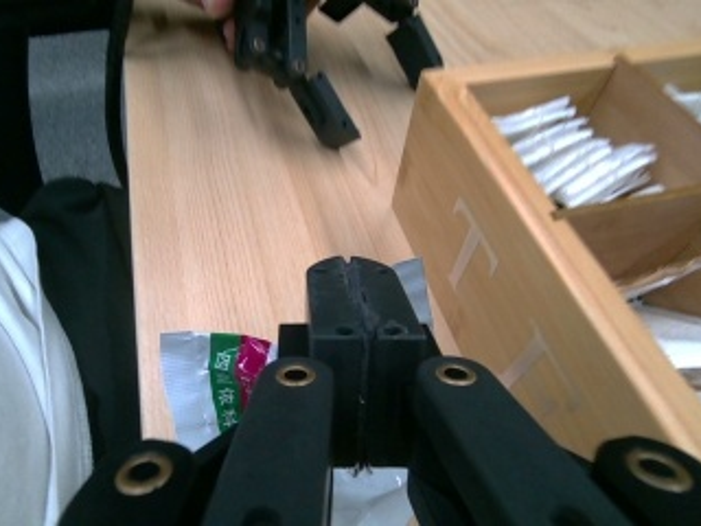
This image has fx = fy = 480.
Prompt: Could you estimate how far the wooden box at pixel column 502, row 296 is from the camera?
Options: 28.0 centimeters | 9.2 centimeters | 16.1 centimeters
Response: 16.1 centimeters

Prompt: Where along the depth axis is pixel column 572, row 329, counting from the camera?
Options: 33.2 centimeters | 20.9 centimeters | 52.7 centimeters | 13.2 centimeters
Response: 13.2 centimeters

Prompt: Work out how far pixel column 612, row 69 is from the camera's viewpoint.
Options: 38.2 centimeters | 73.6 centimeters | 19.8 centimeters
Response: 19.8 centimeters

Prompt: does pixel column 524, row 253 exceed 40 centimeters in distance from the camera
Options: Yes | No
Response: No

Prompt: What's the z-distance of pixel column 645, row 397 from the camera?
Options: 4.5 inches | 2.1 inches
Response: 4.5 inches

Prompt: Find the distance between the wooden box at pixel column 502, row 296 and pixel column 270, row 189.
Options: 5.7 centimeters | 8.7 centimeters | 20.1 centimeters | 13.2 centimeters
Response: 13.2 centimeters

